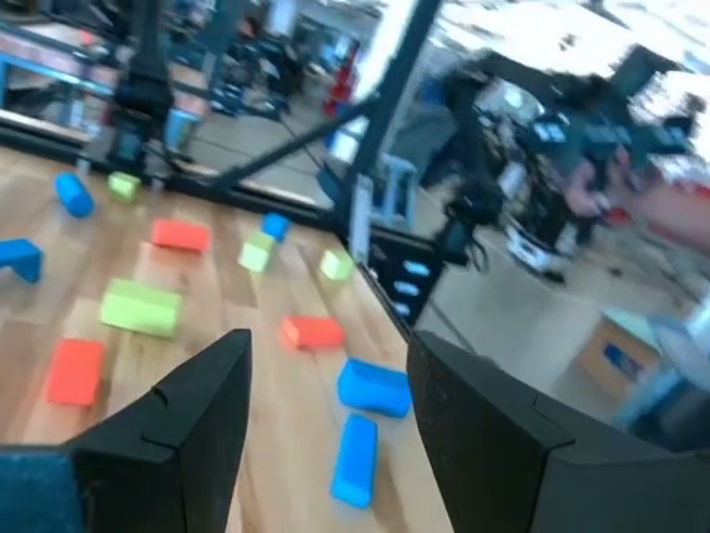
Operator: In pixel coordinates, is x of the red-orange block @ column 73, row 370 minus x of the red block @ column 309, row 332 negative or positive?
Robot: negative
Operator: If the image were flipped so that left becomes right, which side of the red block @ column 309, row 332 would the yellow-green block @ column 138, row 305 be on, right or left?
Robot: right
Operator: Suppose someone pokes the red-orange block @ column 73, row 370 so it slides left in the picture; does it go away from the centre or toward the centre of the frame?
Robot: away from the centre
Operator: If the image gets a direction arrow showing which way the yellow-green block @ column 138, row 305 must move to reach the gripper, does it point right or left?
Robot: right
